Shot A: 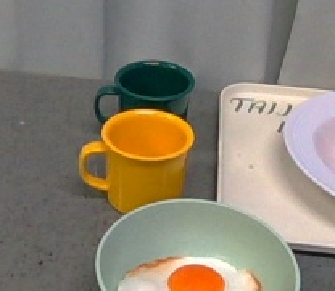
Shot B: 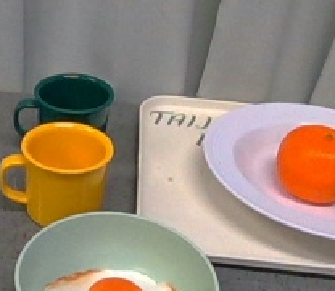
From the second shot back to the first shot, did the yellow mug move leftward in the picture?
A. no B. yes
A
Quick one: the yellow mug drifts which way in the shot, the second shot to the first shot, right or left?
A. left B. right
B
